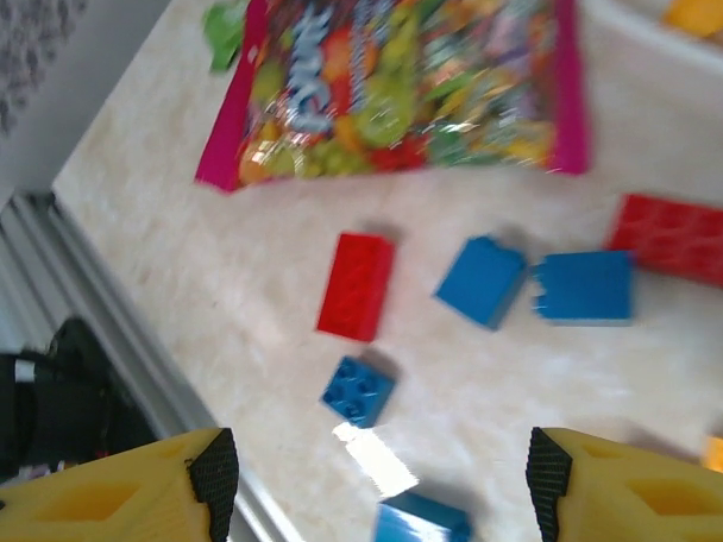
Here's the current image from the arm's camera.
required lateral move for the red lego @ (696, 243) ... Right
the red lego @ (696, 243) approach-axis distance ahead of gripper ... 5 in
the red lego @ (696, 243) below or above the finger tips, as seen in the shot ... Above
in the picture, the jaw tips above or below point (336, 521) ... Above
